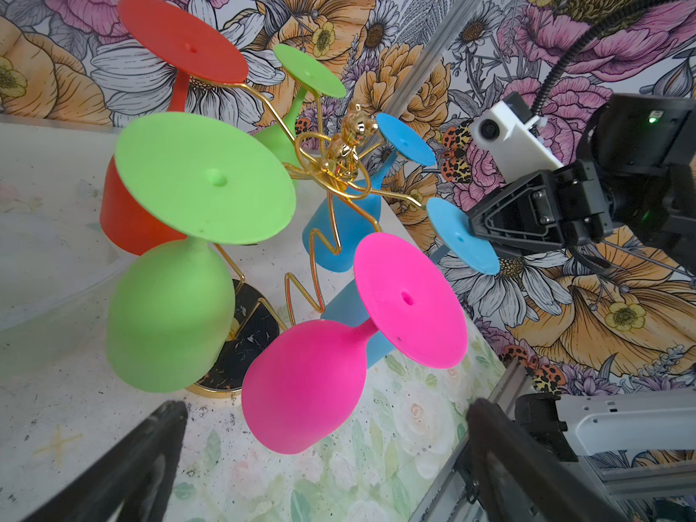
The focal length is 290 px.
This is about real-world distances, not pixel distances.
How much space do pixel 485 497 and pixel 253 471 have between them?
32.7 centimetres

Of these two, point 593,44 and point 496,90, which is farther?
point 496,90

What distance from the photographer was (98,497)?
0.059 m

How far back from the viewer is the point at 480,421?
9.9 centimetres

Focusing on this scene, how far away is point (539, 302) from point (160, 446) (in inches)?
34.01

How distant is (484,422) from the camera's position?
0.097 m

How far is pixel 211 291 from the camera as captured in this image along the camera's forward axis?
0.171 metres

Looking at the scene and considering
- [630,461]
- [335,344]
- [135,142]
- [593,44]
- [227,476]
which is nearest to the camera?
[135,142]

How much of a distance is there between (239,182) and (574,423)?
0.551 metres

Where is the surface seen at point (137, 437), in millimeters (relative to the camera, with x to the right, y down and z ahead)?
(-55, 43, 74)

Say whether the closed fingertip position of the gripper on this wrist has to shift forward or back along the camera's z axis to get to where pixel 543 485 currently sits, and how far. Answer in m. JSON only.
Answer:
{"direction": "back", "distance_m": 0.023}

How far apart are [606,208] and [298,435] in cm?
29.8

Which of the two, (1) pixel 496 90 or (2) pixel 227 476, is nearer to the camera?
(2) pixel 227 476

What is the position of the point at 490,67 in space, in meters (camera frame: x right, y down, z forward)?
(0.352, -0.452, 0.746)

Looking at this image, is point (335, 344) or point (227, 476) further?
point (227, 476)

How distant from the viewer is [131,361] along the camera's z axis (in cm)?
17.6

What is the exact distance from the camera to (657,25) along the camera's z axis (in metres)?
0.569

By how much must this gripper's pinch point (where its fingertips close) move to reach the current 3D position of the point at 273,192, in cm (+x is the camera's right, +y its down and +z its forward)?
(-2.9, -7.9, 4.6)

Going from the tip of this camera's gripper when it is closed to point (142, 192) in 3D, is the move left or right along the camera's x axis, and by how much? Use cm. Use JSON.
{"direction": "left", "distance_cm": 6.6}

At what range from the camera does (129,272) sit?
6.70 inches

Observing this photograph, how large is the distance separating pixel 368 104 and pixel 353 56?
0.168m

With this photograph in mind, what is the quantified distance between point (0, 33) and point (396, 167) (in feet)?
2.839

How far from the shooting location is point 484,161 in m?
0.789

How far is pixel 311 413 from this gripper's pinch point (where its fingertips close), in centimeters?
12.1

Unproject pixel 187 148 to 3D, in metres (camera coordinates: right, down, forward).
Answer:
(-0.072, -0.047, 0.125)

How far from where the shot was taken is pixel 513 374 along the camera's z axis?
0.764 meters

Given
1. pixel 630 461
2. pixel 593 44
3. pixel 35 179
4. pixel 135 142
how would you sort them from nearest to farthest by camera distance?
1. pixel 135 142
2. pixel 35 179
3. pixel 593 44
4. pixel 630 461
